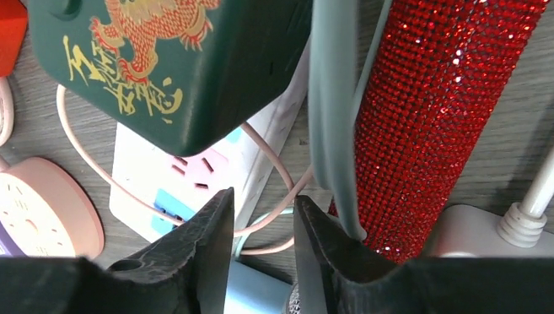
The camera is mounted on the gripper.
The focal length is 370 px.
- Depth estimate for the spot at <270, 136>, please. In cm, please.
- That's 14.9 centimeters.
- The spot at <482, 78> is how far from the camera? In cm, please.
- The spot at <482, 78> sits about 10.1 centimeters away.
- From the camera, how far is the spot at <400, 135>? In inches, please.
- It's 4.6 inches away.
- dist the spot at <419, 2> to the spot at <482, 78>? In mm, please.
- Around 27 millimeters, point to point.
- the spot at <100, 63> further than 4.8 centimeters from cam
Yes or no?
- Yes
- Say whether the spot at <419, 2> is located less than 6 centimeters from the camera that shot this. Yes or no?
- No
